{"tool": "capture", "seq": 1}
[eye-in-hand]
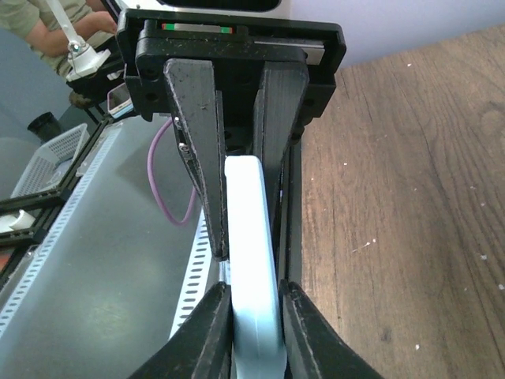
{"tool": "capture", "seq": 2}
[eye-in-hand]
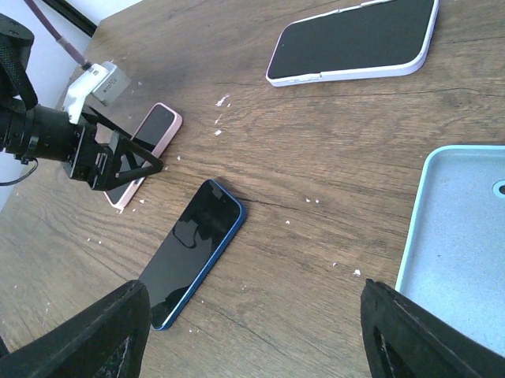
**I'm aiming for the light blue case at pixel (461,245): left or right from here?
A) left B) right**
B

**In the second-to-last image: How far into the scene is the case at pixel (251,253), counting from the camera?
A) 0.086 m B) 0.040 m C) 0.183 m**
A

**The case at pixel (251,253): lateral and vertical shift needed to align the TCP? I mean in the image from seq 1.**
0.001 m left, then 0.019 m up

